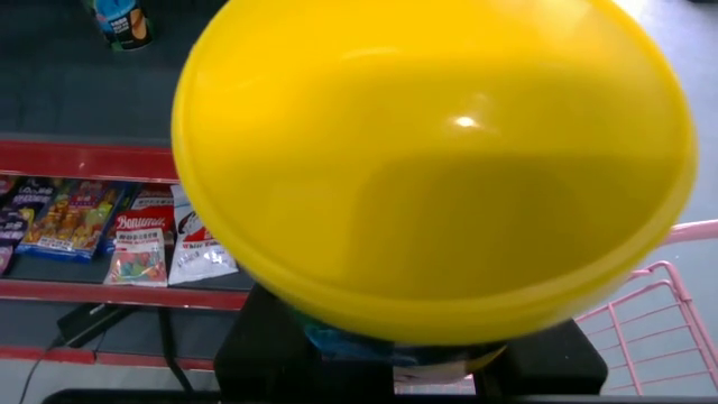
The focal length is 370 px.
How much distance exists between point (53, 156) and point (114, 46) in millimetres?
184

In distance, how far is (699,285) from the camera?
1294 millimetres

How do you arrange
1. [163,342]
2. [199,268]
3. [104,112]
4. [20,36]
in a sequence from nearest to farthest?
[104,112]
[20,36]
[199,268]
[163,342]

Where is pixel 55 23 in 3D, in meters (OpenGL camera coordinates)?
(-0.437, 0.268, -0.539)

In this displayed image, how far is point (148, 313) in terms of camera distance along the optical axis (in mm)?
1098

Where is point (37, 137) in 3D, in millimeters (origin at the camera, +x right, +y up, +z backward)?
(-340, 73, -396)

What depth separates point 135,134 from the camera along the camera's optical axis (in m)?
0.392

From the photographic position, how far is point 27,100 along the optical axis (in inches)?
17.14

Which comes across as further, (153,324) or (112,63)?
(153,324)

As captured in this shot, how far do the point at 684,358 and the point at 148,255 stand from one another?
1555 mm

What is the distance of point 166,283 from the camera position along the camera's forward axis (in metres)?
0.737

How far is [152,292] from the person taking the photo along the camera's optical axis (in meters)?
0.740

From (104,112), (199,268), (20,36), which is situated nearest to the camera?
(104,112)

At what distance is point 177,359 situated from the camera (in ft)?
3.389

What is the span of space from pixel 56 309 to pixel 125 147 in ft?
3.384

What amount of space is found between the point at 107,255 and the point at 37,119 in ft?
1.431

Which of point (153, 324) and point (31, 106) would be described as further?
point (153, 324)

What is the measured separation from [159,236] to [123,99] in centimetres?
39.4

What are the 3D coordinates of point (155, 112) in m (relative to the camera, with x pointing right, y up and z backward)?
(-0.224, 0.104, -0.414)

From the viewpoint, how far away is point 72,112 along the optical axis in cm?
41.9

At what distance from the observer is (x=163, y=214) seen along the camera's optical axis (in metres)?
0.776

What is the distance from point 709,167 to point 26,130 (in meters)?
2.288

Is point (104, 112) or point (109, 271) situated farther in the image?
point (109, 271)
